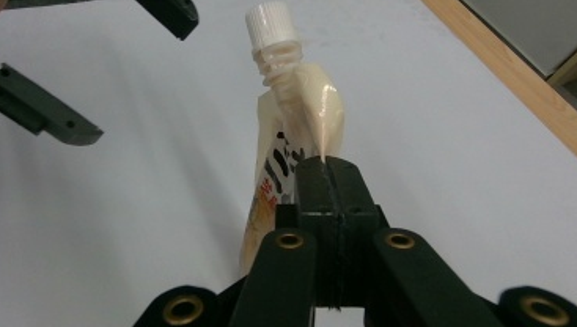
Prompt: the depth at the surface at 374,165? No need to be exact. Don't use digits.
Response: Twenty-nine centimetres

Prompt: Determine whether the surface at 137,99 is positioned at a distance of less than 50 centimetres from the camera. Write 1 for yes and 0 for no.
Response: 1

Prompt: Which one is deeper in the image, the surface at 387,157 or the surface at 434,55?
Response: The surface at 434,55

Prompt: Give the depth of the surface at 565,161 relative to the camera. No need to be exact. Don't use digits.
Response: Thirty-two centimetres

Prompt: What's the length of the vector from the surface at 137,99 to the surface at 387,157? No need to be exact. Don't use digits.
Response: Twenty-two centimetres

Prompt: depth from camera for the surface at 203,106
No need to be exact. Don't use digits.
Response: Thirty centimetres

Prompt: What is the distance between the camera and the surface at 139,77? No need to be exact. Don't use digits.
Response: Thirty-one centimetres

